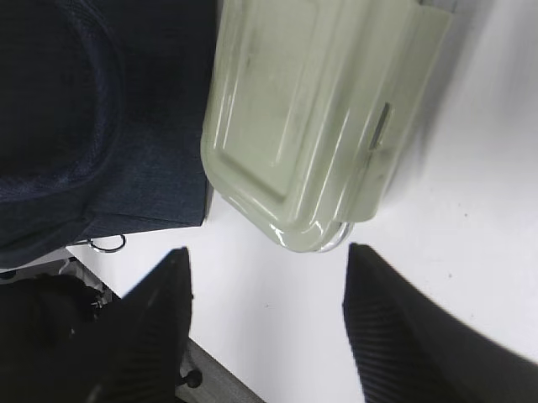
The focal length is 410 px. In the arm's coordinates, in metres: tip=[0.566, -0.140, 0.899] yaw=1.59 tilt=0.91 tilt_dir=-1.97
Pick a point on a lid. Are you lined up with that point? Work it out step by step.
Lid: pixel (320, 79)
Where the gripper would land if lowered straight down: (444, 222)
Offset right in the picture ≈ -0.024 m
Offset up in the picture ≈ 0.063 m
Picture right, in the arm's axes = (cos(yaw), sin(yaw)) = (cos(1.59), sin(1.59)) = (-0.019, 1.000)
Picture up, in the arm's axes = (-sin(yaw), cos(yaw)) = (-1.000, -0.019)
Move = offset right × picture right + offset up × picture up = -0.024 × (-0.019, 1.000) + 0.063 × (-1.000, -0.019) = (-0.063, -0.025) m
Target = tip + move = (0.566, -0.140) + (-0.063, -0.025) = (0.503, -0.165) m
Length of the move = √((-0.063)² + (-0.025)²) = 0.068 m
Lined up (within 0.02 m)? 0.068 ≥ 0.02, so no
